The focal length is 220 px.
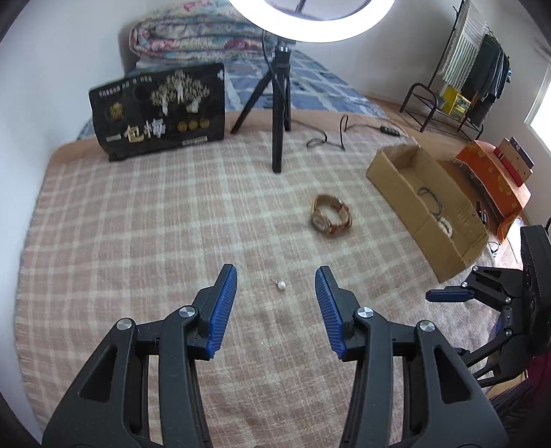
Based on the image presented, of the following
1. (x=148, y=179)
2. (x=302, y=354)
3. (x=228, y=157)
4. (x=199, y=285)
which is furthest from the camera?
(x=228, y=157)

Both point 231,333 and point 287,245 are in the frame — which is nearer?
point 231,333

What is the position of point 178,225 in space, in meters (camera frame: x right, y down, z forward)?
(-0.126, 0.003, 0.261)

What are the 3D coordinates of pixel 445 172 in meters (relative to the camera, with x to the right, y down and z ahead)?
(0.366, -0.107, 0.352)

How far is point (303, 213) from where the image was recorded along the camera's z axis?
30.7 centimetres

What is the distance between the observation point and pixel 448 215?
362mm

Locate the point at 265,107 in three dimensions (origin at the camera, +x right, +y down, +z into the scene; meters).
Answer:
(-0.025, -0.304, 0.508)

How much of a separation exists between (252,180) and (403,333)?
296 mm

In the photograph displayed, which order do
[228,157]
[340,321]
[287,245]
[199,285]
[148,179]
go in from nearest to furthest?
[340,321], [199,285], [287,245], [148,179], [228,157]

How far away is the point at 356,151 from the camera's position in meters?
0.427

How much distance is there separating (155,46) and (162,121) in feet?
2.319

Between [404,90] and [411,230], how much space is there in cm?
215.2

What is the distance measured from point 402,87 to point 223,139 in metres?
2.170

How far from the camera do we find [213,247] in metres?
0.255

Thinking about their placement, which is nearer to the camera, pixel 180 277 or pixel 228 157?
pixel 180 277

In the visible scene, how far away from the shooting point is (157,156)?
0.326 m

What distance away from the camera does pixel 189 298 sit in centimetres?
21.5

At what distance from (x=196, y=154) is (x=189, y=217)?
0.436 feet

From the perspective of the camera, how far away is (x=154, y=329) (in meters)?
0.070

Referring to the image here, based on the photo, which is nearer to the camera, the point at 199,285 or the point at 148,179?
the point at 199,285

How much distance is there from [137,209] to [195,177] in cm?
10.2

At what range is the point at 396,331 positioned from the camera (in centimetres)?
6.9

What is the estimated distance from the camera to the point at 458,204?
33.8 cm
